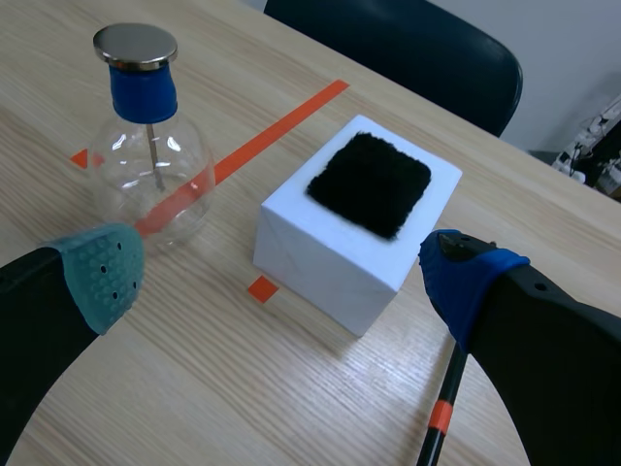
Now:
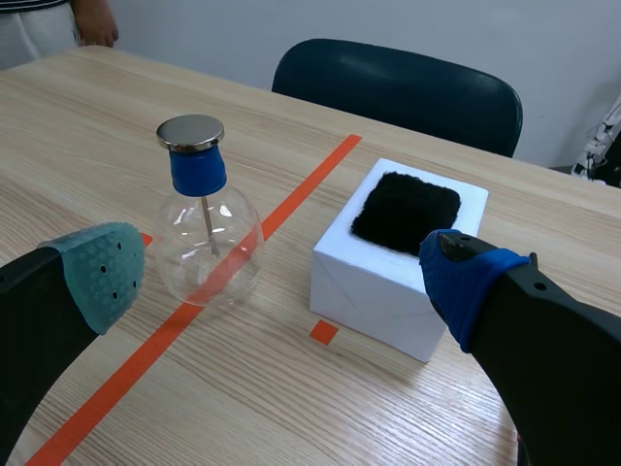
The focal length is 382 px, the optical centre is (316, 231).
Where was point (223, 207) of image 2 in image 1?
[171, 139]
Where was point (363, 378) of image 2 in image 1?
[293, 342]
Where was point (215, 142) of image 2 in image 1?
[165, 63]
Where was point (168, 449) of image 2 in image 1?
[75, 386]
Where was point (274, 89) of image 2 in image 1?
[266, 10]
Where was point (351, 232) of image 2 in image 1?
[306, 192]
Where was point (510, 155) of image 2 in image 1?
[498, 134]
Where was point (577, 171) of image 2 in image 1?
[562, 159]
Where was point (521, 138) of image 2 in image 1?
[514, 117]
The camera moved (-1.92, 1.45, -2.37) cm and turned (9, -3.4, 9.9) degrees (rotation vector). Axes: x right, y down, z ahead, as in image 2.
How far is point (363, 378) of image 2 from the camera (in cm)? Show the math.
Match in image 1: (293, 342)
Lens distortion: small
Without the rotation = (293, 342) rotated by (-9, 3.4, -9.9) degrees = (341, 411)
Disparity in y = 411 − 378 = 33 px
Pixels from centre = 411 − 231 = 180 px
Depth = (focal length × move down − pixels from centre × move ahead) ÷ disparity = (382 × 1.45 − 180 × (-2.37)) ÷ 33 = (553.9 − (-426.6)) ÷ 33 = 980.5 ÷ 33 = 29.7 cm
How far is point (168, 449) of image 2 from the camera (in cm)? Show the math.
Match in image 1: (75, 386)
Lens distortion: small
Without the rotation = (75, 386) rotated by (-9, 3.4, -9.9) degrees = (123, 495)
Disparity in y = 495 − 449 = 46 px
Pixels from centre = 495 − 231 = 264 px
Depth = (focal length × move down − pixels from centre × move ahead) ÷ disparity = (382 × 1.45 − 264 × (-2.37)) ÷ 46 = (553.9 − (-625.68)) ÷ 46 = 1179.58 ÷ 46 = 25.6 cm
